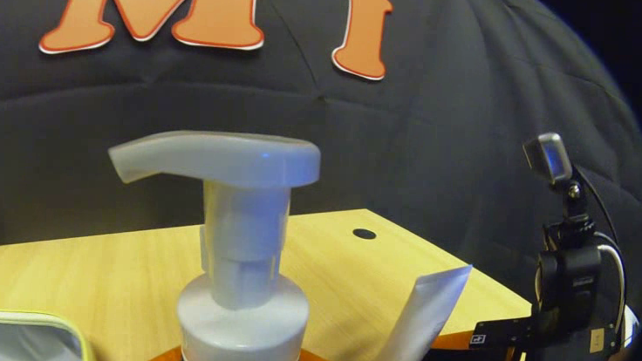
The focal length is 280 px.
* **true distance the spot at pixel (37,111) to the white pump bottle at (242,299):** 50 cm
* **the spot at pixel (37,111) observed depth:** 27 cm
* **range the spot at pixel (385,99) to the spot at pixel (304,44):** 26 cm
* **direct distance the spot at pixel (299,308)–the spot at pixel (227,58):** 51 cm
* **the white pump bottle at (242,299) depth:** 8 cm
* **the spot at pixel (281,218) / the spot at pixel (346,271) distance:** 41 cm
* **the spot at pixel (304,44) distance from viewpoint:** 51 cm
